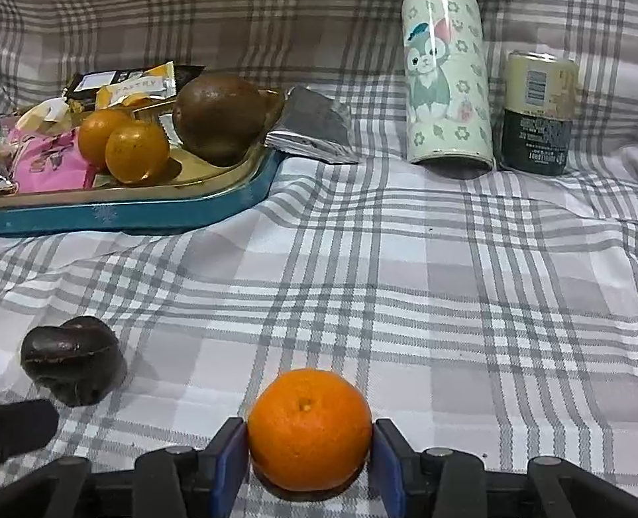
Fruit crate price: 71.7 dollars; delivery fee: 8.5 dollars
[request] Are the camera and the small can at 540,113 more than 0.2 meters apart? (yes/no)
[reply] yes
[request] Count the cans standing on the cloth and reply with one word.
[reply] One
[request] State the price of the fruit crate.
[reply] The fruit crate costs 71.7 dollars.
[request] How far into the scene is the orange mandarin at 309,438, counting from the camera? Use a full sentence.
[reply] The orange mandarin at 309,438 appears at a camera distance of 0.121 meters.
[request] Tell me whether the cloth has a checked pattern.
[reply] Yes, it's checked.
[request] Does the plaid bedsheet at 500,285 or the cartoon-printed bottle at 447,73 sit farther from the camera? Use a full sentence.
[reply] Of the plaid bedsheet at 500,285 and the cartoon-printed bottle at 447,73, the more remote from the camera is the cartoon-printed bottle.
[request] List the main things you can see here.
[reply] Oranges, dark fruits, tray, snack packets, bottle, can, checked cloth
